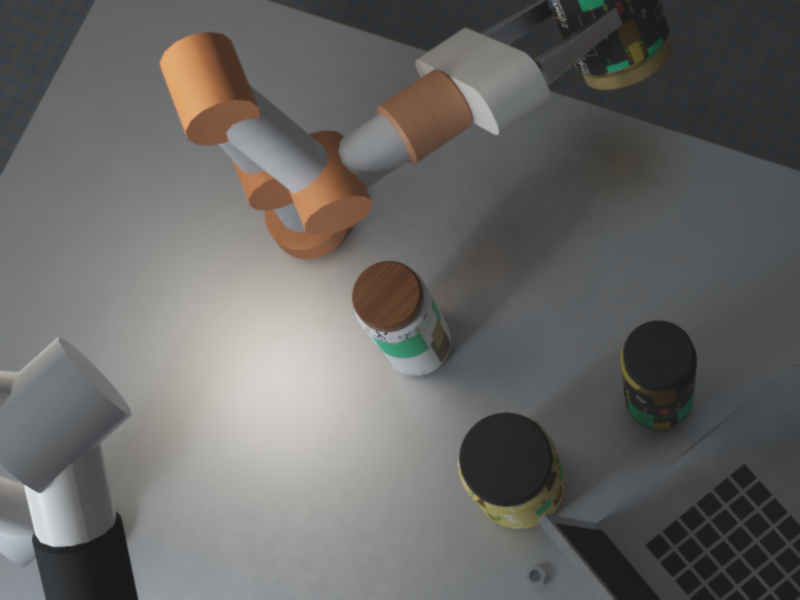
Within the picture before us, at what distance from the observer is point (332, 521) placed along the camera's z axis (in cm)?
120.4

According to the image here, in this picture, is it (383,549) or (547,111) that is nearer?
(383,549)

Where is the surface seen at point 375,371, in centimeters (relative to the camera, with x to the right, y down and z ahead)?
(-2.3, 6.7, 124.0)

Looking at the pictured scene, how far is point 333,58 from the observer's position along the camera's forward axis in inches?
53.15

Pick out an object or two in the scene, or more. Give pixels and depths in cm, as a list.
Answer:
- jar (401, 317): 108.8 cm

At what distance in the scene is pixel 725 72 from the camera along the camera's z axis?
84.31 inches

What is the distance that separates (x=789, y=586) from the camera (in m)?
1.102

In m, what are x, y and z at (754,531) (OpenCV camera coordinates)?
(0.301, 0.197, 1.120)

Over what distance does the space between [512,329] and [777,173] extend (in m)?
0.286

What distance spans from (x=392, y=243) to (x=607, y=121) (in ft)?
0.782

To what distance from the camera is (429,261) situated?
1263 millimetres

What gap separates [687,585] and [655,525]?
57 millimetres

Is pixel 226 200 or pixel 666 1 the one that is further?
pixel 666 1

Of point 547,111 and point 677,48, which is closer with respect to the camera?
point 547,111

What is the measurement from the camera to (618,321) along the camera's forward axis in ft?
3.974

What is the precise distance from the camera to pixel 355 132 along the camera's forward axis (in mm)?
1083

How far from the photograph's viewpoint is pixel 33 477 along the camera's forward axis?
0.704 m

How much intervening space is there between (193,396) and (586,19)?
509 millimetres
